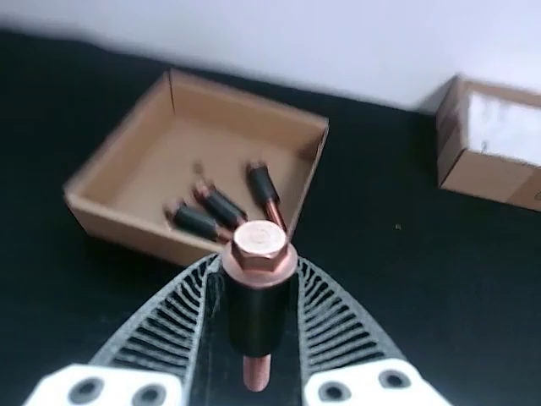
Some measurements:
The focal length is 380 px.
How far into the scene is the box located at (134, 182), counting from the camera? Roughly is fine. It's about 33 cm away.
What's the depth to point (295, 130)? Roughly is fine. That's 34 cm.
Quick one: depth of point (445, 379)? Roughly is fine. It's about 25 cm away.
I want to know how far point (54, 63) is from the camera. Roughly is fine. Estimated at 42 cm.
